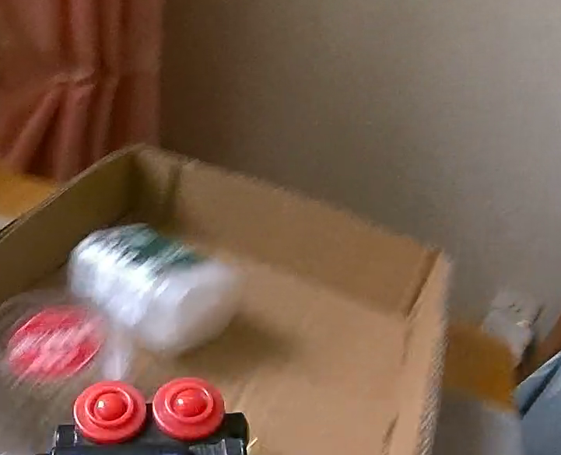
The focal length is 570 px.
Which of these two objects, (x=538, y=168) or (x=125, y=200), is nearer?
(x=125, y=200)

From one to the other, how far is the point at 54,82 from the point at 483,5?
23.81 inches

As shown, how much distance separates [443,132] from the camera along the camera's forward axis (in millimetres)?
875

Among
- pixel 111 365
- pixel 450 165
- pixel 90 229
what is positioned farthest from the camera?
pixel 450 165

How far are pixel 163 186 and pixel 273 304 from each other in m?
0.124

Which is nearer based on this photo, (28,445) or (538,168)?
(28,445)

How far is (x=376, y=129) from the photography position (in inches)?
35.91

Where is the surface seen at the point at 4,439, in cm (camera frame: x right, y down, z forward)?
(-12.9, 9.9, 23.8)

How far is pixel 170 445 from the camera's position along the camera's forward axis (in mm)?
120

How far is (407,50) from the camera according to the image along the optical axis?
842 millimetres

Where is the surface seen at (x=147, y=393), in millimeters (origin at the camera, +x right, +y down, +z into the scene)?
(-71, 90, 300)

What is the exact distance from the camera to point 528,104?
0.807m

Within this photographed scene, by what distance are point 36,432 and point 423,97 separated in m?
0.775

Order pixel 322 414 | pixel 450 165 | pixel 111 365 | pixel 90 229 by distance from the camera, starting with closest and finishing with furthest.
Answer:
pixel 111 365, pixel 322 414, pixel 90 229, pixel 450 165

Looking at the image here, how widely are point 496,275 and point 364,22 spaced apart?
0.455m

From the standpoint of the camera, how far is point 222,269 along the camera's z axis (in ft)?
1.115

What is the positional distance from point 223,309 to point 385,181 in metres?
0.652

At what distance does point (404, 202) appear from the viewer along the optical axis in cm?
94.6

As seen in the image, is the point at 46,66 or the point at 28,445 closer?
the point at 28,445

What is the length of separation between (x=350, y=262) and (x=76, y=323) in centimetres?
21.6

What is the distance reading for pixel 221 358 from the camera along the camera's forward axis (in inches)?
13.48

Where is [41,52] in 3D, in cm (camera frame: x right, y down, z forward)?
(-28.4, -23.0, 66.2)

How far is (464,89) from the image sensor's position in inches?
32.90
